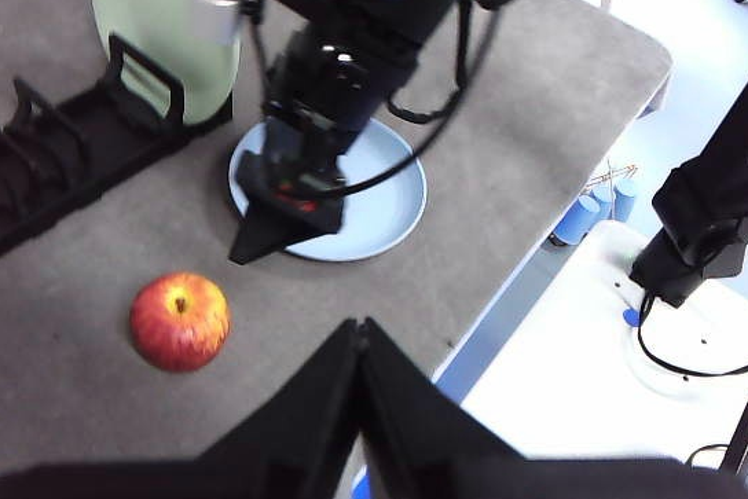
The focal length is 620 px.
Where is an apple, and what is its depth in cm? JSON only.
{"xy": [180, 318], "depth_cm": 49.8}
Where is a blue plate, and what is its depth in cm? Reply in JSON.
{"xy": [382, 215], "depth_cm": 62.3}
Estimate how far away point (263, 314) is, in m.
0.550
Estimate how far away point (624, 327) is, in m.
0.600
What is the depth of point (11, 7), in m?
0.736
